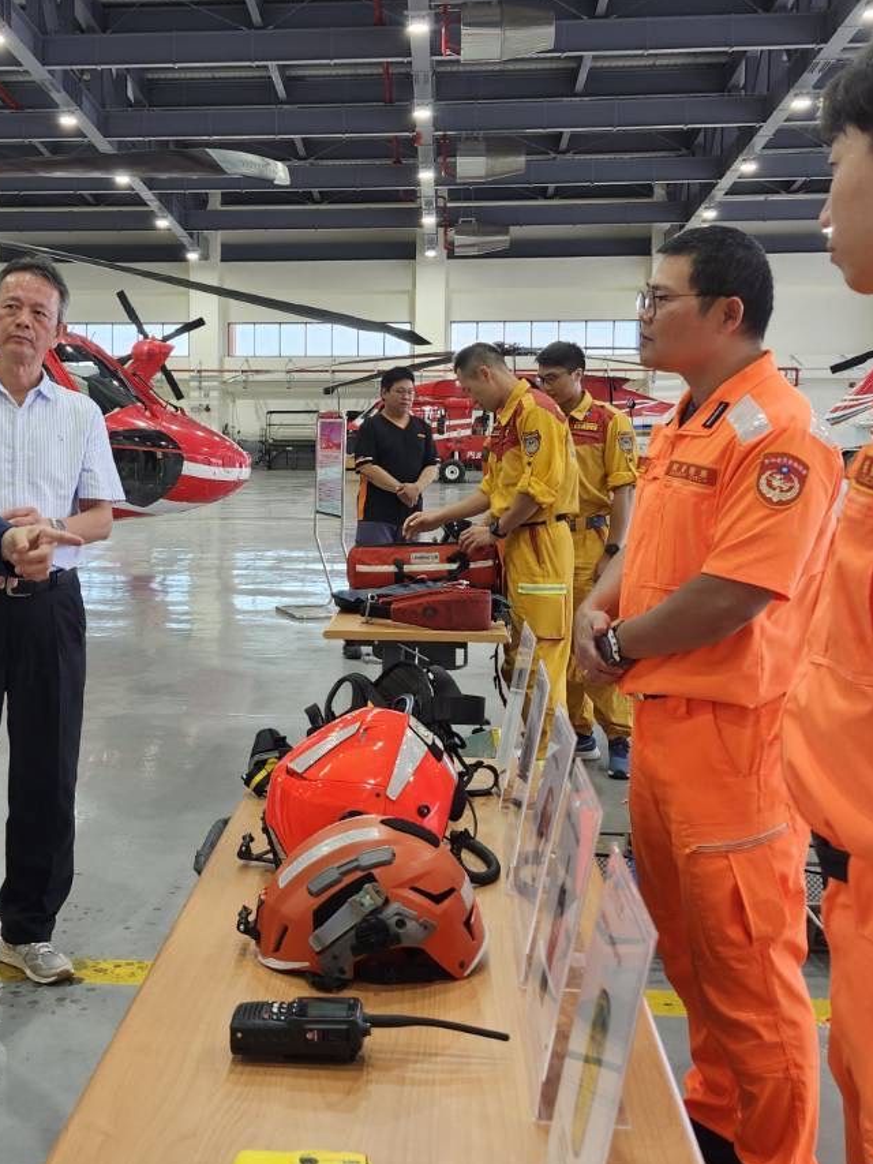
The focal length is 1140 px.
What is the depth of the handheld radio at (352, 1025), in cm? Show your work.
Edges: (229, 1036), (510, 1036)
Physical size ≈ 34.2 cm
Apparent size = 510 - 229 = 281 px
Distance from the camera = focal length * physical size / apparent size = 1140 * 34.2 / 281 = 138.7 cm
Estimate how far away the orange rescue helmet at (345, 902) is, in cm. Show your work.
Edges: (237, 921), (483, 922)
Physical size ≈ 34.6 cm
Apparent size = sqrt((483 - 237)^2 + (922 - 921)^2) = 246 px
Distance from the camera = focal length * physical size / apparent size = 1140 * 34.6 / 246 = 160.3 cm
